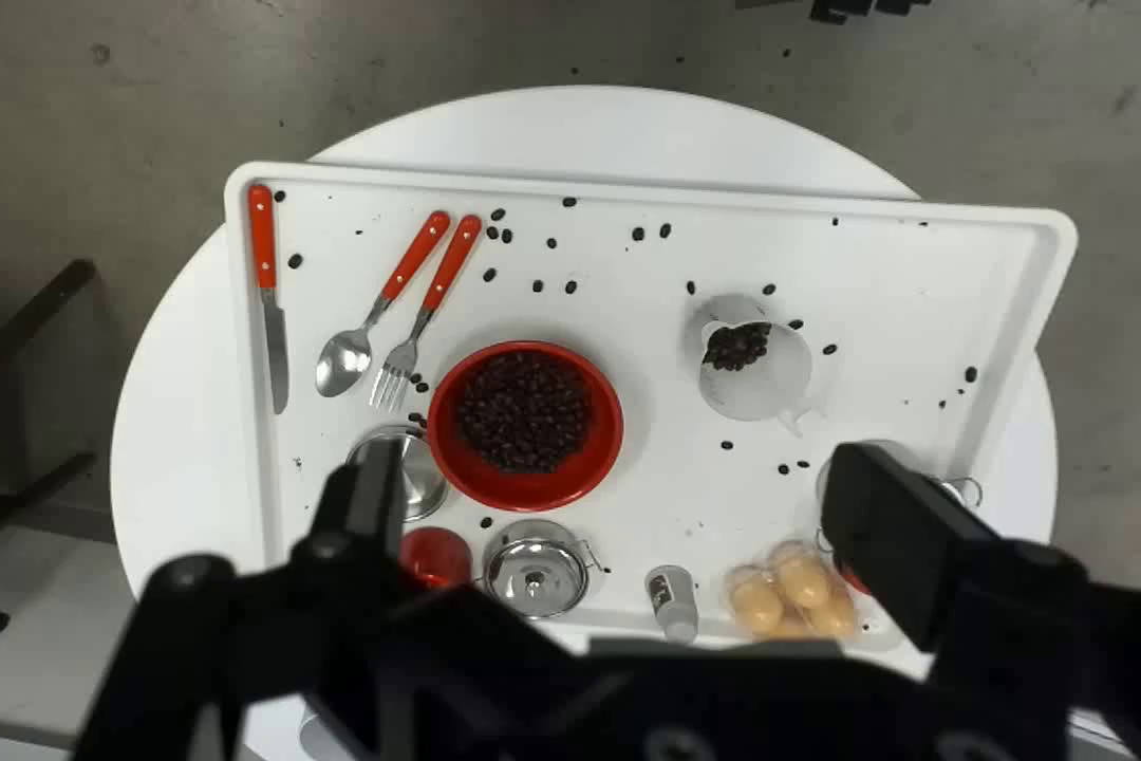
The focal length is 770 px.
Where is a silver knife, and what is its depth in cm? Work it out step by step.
Position in the image: (270, 307)
Opposite edges: (258, 183), (280, 412)
Size in pixels = sqrt((280 - 258)^2 + (412 - 183)^2) = 230 px
Real size ≈ 21.0 cm
Distance from the camera = focal length * real size / size in pixels = 770 * 21.0 / 230 = 70.3 cm
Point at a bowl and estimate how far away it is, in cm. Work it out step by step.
Position in the image: (519, 488)
Opposite edges: (428, 426), (622, 426)
Size in pixels = 622 - 428 = 194 px
Real size ≈ 16.5 cm
Distance from the camera = focal length * real size / size in pixels = 770 * 16.5 / 194 = 65.5 cm
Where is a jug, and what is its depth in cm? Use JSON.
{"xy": [773, 385], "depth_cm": 67.4}
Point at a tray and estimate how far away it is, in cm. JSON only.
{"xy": [898, 280], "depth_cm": 63.0}
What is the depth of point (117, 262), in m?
1.555
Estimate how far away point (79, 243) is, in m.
1.542
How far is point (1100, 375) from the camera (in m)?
1.463
